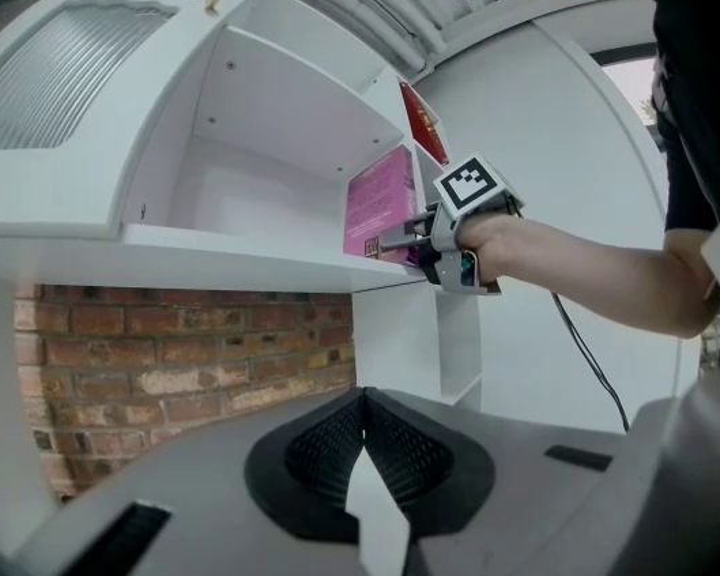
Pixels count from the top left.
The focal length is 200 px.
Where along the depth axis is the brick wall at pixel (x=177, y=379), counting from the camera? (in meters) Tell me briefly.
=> The distance between the lens and the brick wall at pixel (x=177, y=379) is 0.299 m.
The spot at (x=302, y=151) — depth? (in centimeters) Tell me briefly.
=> The spot at (x=302, y=151) sits 41.5 cm from the camera.
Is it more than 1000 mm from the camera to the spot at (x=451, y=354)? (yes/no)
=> No.
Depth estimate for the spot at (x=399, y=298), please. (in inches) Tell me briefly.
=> The spot at (x=399, y=298) has a depth from the camera of 16.1 in.
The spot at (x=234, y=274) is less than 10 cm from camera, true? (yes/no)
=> No.
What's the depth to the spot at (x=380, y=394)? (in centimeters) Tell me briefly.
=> From the lens, the spot at (x=380, y=394) is about 10.1 cm away.
